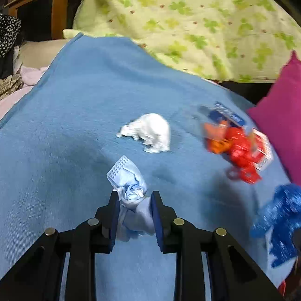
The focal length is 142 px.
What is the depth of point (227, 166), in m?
0.216
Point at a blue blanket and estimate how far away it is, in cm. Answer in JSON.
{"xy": [64, 139], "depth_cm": 19.8}
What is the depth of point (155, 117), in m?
0.184
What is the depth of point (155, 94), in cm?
30.7
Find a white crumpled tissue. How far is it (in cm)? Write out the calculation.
Pixel: (150, 133)
Opposite edges: (131, 121), (170, 142)
Size in pixels = √((170 - 131)² + (142 - 121)²) = 44 px
True size ≈ 6.4 cm
Distance = focal length · true size / size in pixels = 142 · 6.4 / 44 = 20.7 cm
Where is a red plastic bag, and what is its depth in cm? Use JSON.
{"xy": [240, 153], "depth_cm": 19.6}
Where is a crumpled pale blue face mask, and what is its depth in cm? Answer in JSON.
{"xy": [131, 184], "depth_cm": 11.8}
